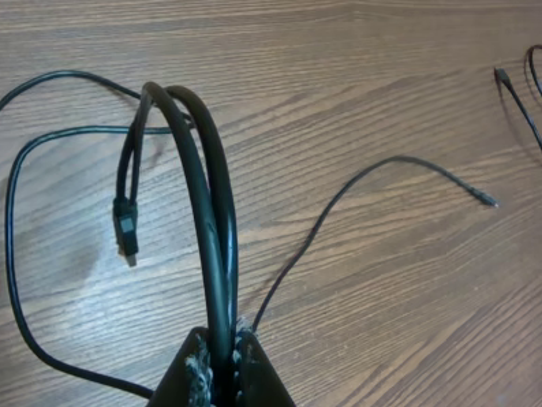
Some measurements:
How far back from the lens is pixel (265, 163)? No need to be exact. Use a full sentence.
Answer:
The camera sees pixel (265, 163) at a depth of 43 centimetres.
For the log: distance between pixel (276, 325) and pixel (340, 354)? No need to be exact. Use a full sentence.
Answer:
The 3D distance between pixel (276, 325) and pixel (340, 354) comes to 7 centimetres.
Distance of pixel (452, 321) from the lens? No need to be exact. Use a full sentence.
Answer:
From the lens, pixel (452, 321) is about 50 centimetres away.
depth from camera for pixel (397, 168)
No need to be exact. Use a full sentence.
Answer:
The depth at pixel (397, 168) is 51 centimetres.
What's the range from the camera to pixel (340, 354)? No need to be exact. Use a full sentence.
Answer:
The range from the camera to pixel (340, 354) is 43 centimetres.
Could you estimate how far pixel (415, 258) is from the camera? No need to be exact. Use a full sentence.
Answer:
Pixel (415, 258) has a depth from the camera of 50 centimetres.
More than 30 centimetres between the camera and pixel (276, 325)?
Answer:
Yes
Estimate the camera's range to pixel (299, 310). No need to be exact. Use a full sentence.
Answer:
From the viewpoint of this photo, pixel (299, 310) is 42 centimetres away.
